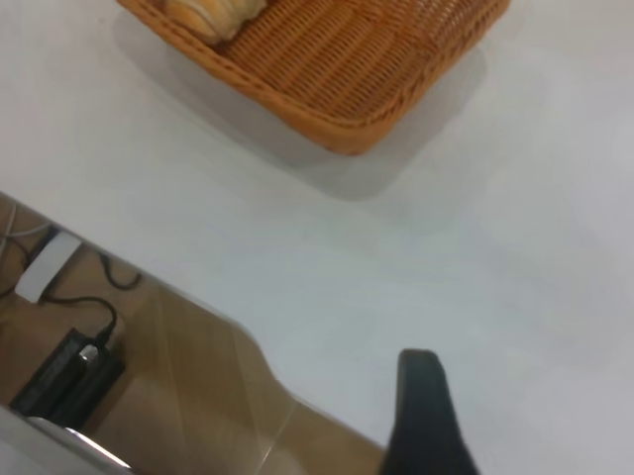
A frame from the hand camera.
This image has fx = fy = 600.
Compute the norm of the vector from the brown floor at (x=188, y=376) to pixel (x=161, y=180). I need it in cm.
Roughly 89.2 centimeters.

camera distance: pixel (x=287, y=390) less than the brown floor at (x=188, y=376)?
Yes.

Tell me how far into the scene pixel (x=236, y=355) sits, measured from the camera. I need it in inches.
Roughly 51.5 inches.

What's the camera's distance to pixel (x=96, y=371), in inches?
Roughly 49.3 inches.

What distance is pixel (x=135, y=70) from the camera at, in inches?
Roughly 20.7 inches.

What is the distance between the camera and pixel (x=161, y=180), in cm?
Roughly 48.2 centimeters.

